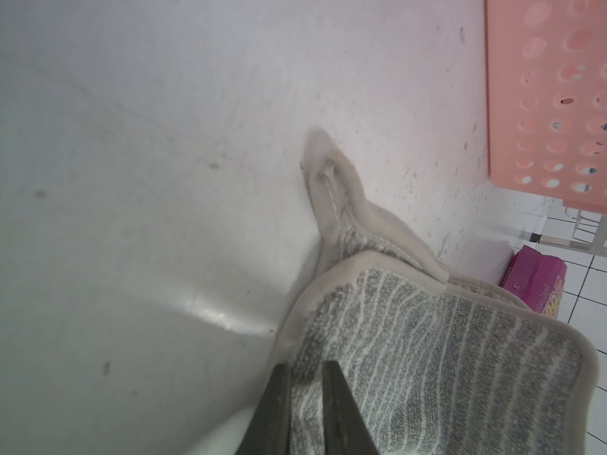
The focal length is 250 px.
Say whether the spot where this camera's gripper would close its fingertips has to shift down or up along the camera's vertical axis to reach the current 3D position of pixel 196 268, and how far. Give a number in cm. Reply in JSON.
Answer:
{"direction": "up", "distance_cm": 4.0}

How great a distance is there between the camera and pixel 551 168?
0.164 metres

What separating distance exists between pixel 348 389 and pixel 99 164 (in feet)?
0.273

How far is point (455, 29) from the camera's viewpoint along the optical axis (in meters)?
0.117

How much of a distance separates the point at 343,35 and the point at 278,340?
0.305 ft

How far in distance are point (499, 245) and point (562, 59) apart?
0.244 metres

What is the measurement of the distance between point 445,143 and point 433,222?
0.044 metres

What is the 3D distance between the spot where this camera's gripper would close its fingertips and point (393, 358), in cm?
5.7

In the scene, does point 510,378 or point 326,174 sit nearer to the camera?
point 326,174

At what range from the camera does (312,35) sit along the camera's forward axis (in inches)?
2.68

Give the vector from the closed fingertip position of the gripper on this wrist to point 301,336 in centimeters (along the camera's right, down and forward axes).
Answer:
(0.4, -1.5, -0.8)

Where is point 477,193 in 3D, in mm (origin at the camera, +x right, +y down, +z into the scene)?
(134, -24, 205)

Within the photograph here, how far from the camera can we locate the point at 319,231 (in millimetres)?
90

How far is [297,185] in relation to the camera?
79mm

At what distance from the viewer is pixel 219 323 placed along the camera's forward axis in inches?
2.85

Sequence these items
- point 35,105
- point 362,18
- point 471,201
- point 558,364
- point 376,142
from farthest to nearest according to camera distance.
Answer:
1. point 471,201
2. point 558,364
3. point 376,142
4. point 362,18
5. point 35,105

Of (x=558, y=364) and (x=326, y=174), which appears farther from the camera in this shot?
(x=558, y=364)

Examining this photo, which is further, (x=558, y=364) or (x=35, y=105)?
(x=558, y=364)

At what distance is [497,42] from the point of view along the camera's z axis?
13.5 centimetres

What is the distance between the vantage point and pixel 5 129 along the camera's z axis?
0.119ft

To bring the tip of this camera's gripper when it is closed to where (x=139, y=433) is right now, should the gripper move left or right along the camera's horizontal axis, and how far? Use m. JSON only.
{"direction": "left", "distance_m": 0.038}

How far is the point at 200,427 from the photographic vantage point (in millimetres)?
78

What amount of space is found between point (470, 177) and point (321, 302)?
157 millimetres

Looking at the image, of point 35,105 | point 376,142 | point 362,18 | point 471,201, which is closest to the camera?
point 35,105

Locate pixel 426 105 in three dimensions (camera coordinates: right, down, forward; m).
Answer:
(0.055, -0.052, 0.118)

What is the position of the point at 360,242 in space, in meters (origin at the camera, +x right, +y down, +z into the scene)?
(0.021, 0.005, 0.098)

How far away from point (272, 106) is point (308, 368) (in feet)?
0.261
